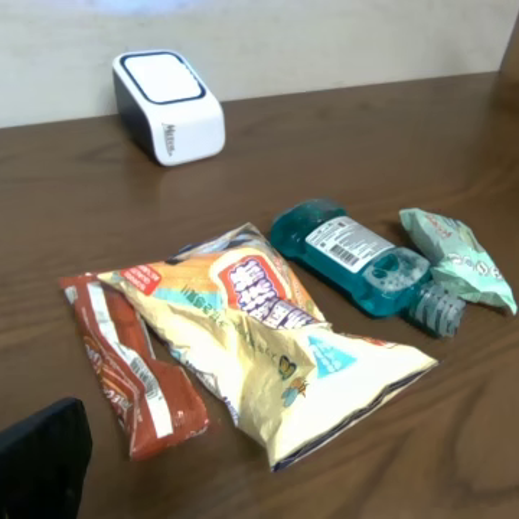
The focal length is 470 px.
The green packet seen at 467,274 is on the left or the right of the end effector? right
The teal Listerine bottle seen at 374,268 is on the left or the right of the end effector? right
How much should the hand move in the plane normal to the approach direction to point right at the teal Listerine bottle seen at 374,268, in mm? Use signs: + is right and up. [51, -96]
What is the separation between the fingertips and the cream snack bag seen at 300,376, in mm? 154
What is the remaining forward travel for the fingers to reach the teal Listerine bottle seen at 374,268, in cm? 25.7
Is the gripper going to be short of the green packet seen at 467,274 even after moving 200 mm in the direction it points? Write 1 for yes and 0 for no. 1
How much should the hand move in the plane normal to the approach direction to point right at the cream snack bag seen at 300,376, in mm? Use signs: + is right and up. [-4, -91]
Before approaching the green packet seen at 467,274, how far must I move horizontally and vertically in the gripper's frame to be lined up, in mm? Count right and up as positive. [128, -104]
